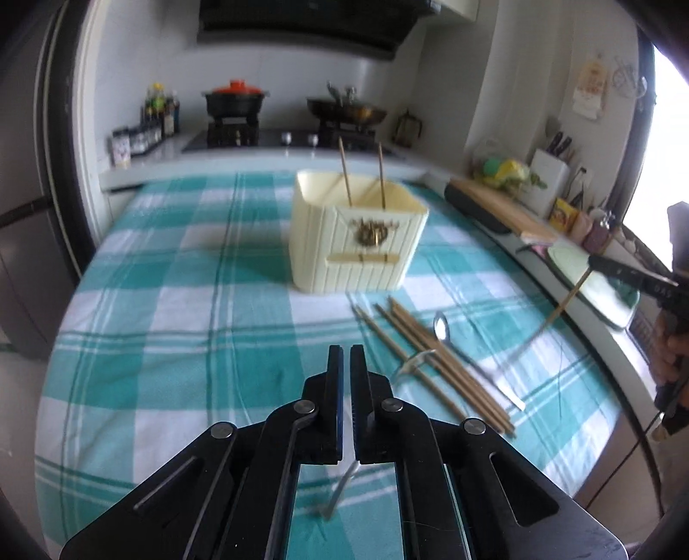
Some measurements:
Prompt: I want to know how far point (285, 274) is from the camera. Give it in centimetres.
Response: 37.3 centimetres

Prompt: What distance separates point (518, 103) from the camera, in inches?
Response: 28.8 inches

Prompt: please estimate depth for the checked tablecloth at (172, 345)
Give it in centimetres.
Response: 24.7 centimetres

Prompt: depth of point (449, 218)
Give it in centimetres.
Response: 66.9 centimetres

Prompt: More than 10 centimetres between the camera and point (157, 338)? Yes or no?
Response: Yes

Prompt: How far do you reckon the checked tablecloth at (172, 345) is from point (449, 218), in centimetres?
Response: 68.6 centimetres

